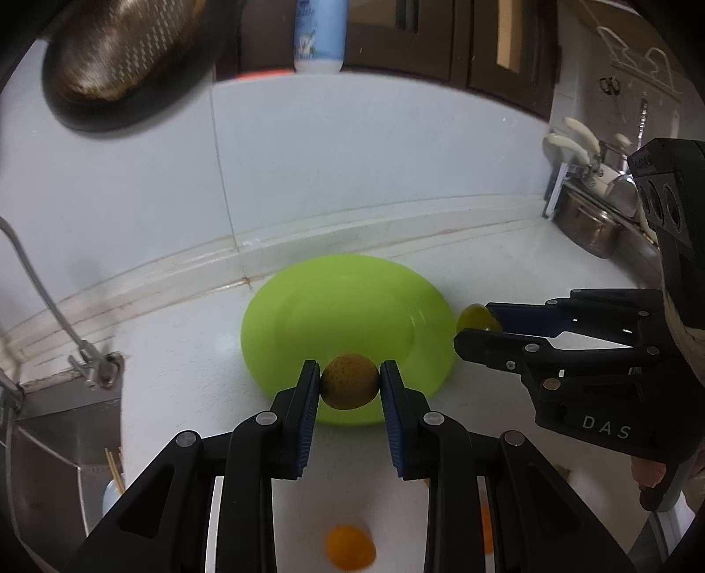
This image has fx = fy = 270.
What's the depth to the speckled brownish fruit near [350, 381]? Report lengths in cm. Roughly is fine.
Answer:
Around 11 centimeters
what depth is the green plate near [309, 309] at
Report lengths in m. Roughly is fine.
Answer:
Around 0.30 meters
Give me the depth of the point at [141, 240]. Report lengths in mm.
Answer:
Around 248 millimeters
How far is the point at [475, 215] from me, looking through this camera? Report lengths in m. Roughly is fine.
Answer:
Around 0.45 meters
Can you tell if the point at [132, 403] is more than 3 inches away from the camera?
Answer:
Yes
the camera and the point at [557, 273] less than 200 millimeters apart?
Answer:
No
